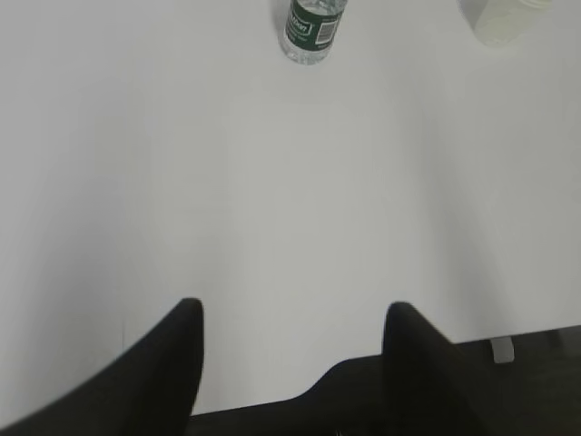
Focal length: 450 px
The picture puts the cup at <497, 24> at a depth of 0.547 m.
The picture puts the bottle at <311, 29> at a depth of 0.466 m.
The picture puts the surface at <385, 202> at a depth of 0.460 m.
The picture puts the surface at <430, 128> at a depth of 0.508 m.
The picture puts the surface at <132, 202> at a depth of 0.416 m.
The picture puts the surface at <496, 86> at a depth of 0.550 m.
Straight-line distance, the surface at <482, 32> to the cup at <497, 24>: 0.027 m.
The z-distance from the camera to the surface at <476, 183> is 0.487 m.
